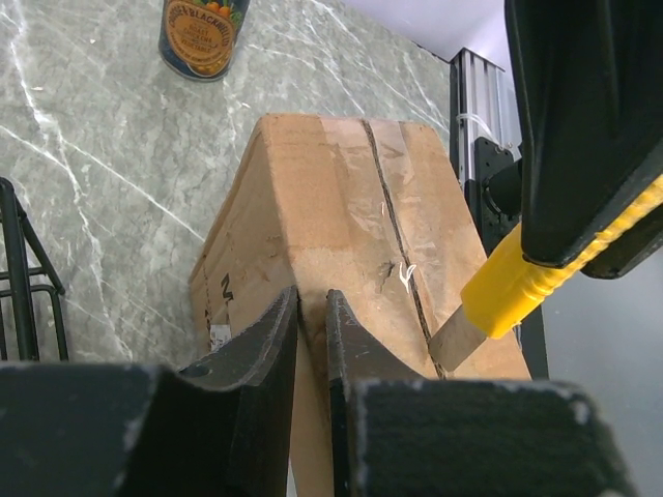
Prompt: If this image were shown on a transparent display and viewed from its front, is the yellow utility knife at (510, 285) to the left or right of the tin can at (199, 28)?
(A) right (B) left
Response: (A) right

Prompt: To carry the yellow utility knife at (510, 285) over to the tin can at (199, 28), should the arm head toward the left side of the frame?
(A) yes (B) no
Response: (A) yes

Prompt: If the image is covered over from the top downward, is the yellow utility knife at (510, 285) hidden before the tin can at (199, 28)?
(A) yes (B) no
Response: (B) no

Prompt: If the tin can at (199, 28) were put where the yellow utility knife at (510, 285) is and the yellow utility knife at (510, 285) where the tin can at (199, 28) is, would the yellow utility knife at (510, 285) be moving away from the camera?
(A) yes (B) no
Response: (A) yes

